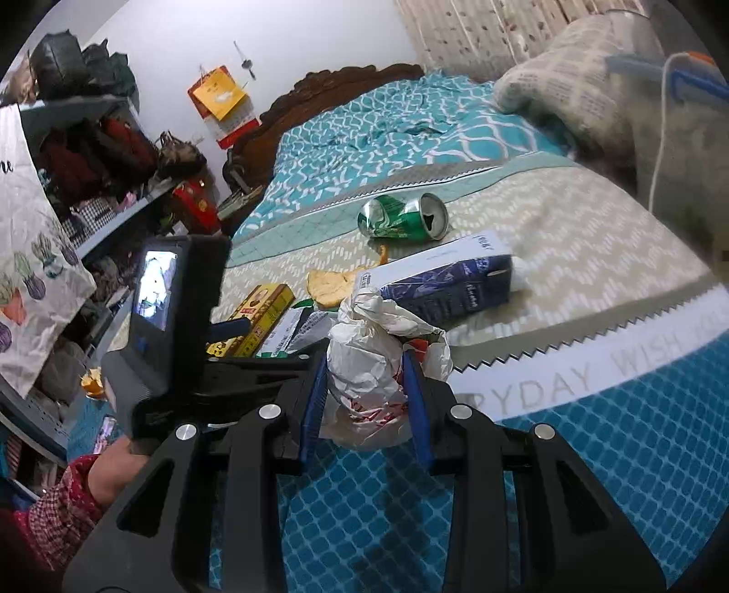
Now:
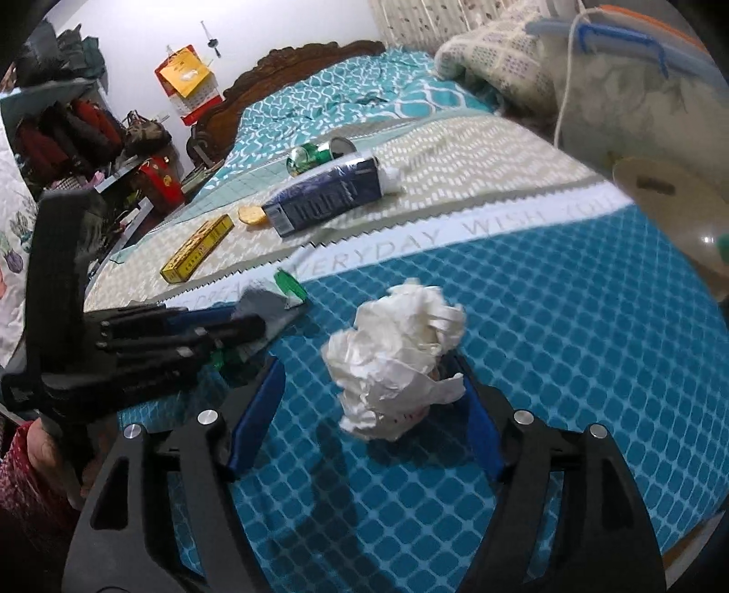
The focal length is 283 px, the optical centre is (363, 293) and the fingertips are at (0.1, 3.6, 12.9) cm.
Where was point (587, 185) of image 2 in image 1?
[706, 290]
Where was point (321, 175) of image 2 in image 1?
[439, 272]
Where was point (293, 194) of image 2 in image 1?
[398, 293]
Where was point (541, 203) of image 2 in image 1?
[674, 320]
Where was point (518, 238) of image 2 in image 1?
[663, 379]
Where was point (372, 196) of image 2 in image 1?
[498, 301]
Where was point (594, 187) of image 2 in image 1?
[711, 292]
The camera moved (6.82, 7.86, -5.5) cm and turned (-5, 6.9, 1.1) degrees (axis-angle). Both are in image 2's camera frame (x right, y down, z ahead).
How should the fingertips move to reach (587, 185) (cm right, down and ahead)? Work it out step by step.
In image 1: (706, 290)
Lens distortion: too large to triangulate
Estimated depth ≈ 18.0 cm
Right of the camera ≈ 20.1 cm
Down from the camera ≈ -9.7 cm
Offset = (right, down, depth) - fingertips = (20.1, -9.7, 18.0) - (0.1, 3.6, 12.9) = (20.0, -13.3, 5.1) cm
Is that point where the fingertips would close? no
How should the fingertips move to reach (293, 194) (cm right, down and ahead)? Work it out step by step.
In image 1: (398, 293)
Lens distortion: too large to triangulate
Estimated depth ≈ 25.2 cm
Right of the camera ≈ -6.7 cm
Down from the camera ≈ -9.5 cm
Offset = (right, down, depth) - fingertips = (-6.7, -9.5, 25.2) - (0.1, 3.6, 12.9) = (-6.8, -13.1, 12.3) cm
Is that point where the fingertips would close? no
